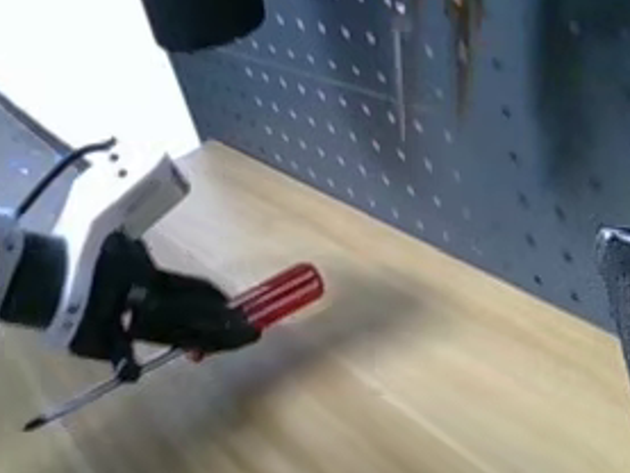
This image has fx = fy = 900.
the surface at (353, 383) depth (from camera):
48 centimetres
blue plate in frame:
0
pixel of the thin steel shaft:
(94, 392)
